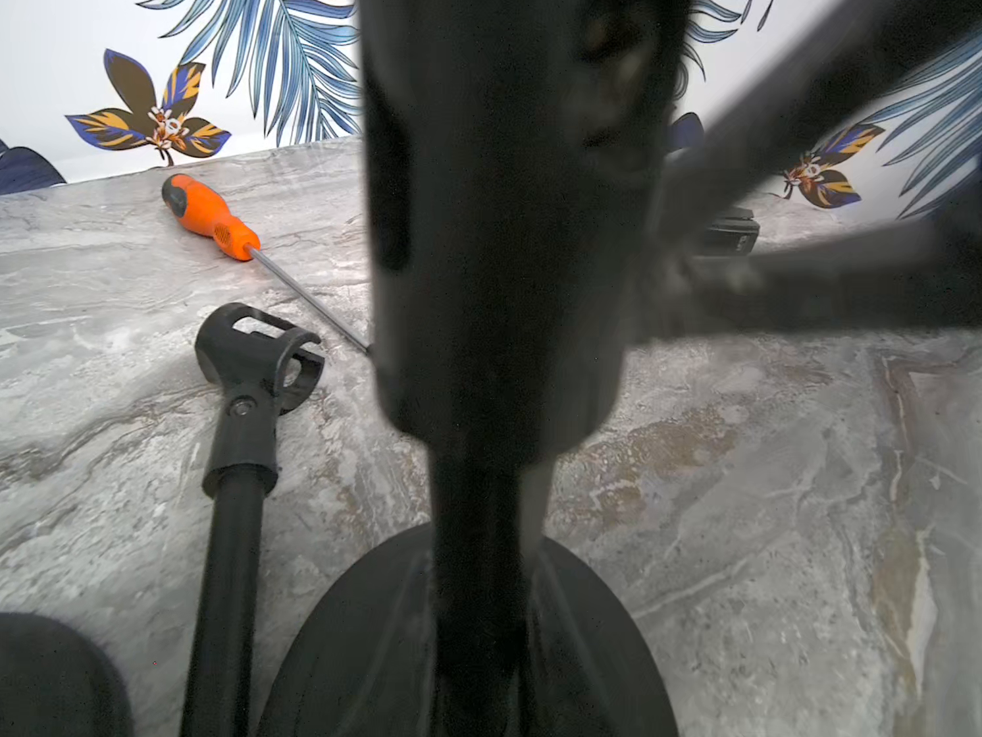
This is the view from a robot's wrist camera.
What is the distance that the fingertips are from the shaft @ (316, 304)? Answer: ~20.9 cm
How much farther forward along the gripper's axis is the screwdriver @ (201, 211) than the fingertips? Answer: ~25.2 cm
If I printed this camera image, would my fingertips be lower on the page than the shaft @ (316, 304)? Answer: yes
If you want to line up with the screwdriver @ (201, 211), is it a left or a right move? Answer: left
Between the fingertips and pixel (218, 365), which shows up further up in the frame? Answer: pixel (218, 365)
